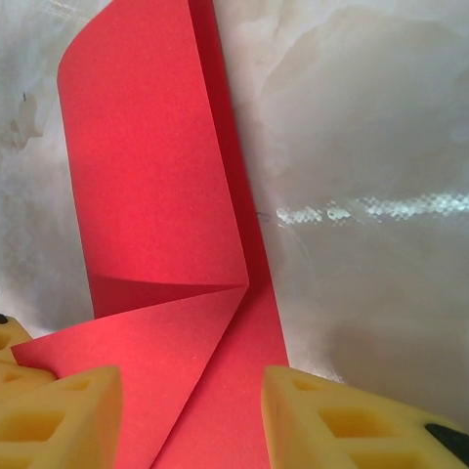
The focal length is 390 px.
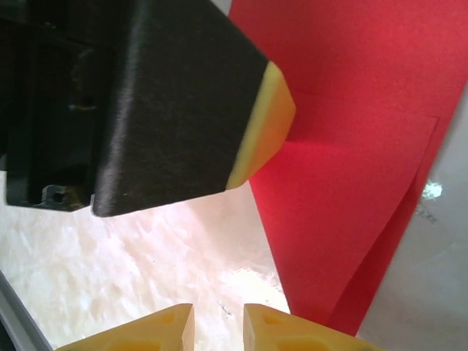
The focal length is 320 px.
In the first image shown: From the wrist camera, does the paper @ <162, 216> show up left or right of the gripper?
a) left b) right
a
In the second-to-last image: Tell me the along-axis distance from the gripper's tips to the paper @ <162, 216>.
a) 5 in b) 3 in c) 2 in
c
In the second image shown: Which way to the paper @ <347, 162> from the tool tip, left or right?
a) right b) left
a
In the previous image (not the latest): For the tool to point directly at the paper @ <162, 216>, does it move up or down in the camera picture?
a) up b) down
a
